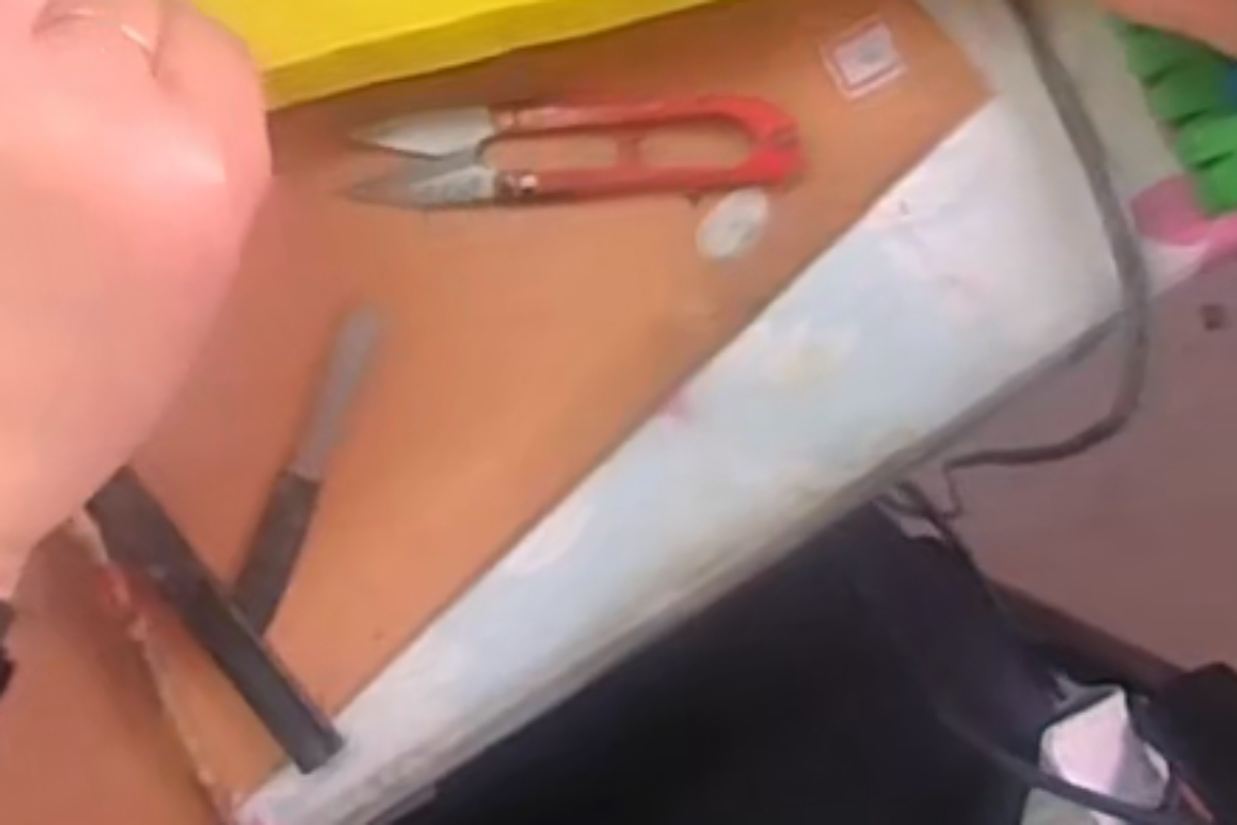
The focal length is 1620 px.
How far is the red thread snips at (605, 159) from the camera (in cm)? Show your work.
Edges: (358, 181), (802, 158)
Physical span ≈ 10.2 cm
Apparent span = √((802 - 358)² + (181 - 158)²) = 445 px
Depth = focal length · physical span / apparent span = 1620 · 10.2 / 445 = 37.1 cm
